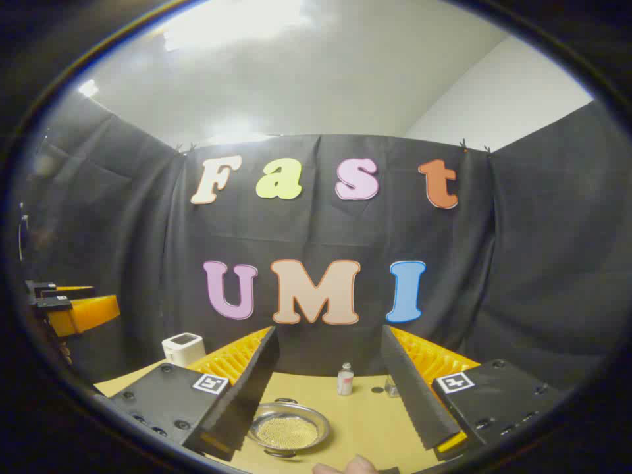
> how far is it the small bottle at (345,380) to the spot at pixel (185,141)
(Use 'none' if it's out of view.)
Straight line: 2.104 meters.
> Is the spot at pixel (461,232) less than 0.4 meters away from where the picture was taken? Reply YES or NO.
NO
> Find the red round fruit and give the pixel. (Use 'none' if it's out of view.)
none
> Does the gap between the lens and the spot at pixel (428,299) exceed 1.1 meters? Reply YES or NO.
NO
